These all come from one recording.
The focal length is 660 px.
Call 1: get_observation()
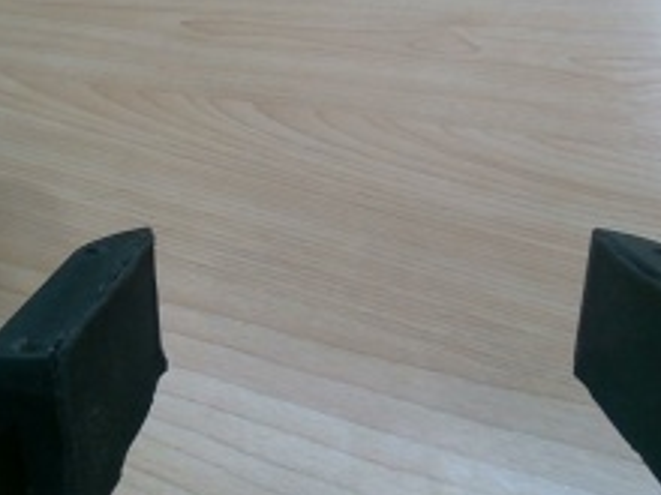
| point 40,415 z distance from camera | 66 millimetres |
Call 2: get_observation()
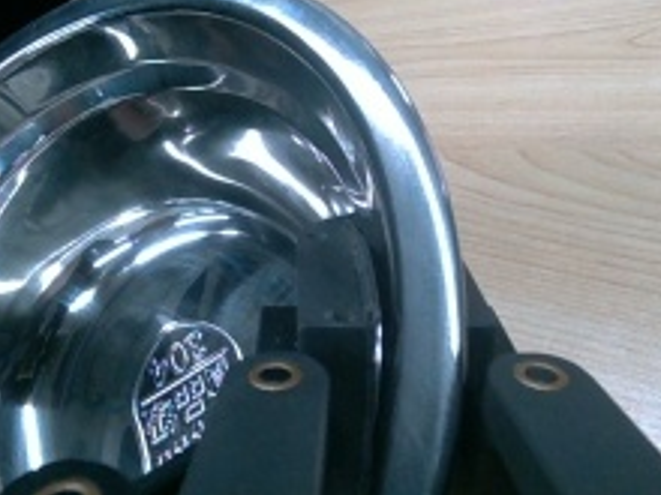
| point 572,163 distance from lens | 208 millimetres |
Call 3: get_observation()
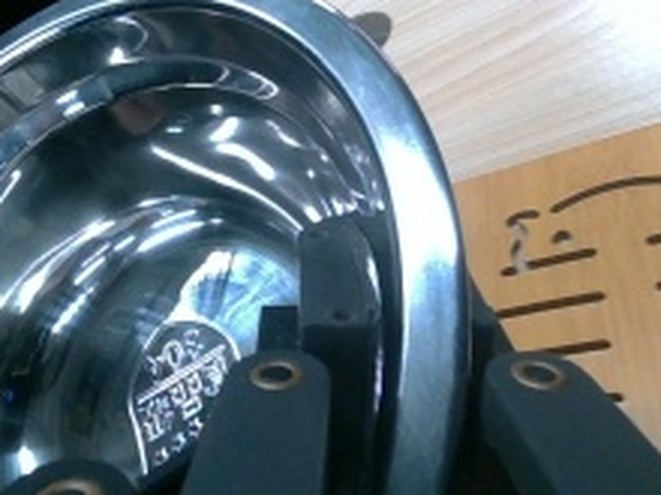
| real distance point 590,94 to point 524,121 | 24 millimetres |
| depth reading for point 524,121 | 239 millimetres |
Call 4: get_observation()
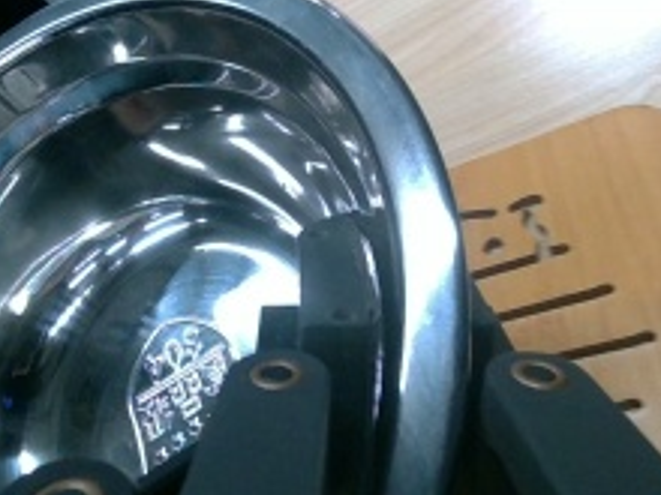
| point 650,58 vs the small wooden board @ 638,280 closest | the small wooden board @ 638,280 |
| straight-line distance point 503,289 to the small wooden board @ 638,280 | 34 millimetres |
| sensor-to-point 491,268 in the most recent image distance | 185 millimetres |
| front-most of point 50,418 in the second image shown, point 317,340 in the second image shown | point 317,340 in the second image shown |
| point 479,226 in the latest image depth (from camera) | 195 millimetres |
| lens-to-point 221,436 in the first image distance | 190 millimetres |
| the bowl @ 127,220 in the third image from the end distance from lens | 185 millimetres |
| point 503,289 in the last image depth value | 179 millimetres |
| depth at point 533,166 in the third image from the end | 214 millimetres |
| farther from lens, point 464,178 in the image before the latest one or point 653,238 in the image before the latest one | point 464,178 in the image before the latest one |
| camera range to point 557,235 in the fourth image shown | 180 millimetres |
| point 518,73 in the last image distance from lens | 225 millimetres |
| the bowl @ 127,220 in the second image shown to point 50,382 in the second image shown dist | 50 millimetres |
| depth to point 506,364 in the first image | 189 millimetres |
